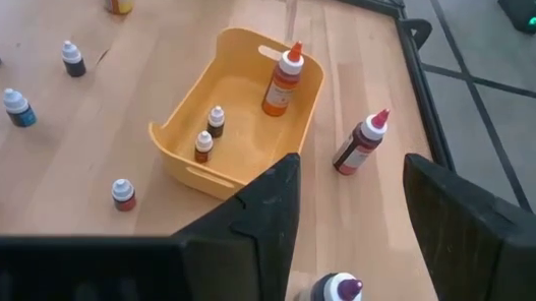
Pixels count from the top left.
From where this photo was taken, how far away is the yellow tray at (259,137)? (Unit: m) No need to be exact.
About 0.42 meters
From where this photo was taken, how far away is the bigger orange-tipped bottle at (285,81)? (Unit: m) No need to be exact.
About 0.40 meters
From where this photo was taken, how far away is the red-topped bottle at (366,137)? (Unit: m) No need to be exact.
About 0.39 meters
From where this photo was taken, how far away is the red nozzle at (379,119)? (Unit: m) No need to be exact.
About 0.37 meters
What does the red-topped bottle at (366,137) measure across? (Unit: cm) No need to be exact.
About 3 centimeters
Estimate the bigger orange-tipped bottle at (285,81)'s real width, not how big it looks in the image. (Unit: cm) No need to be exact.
About 3 centimeters
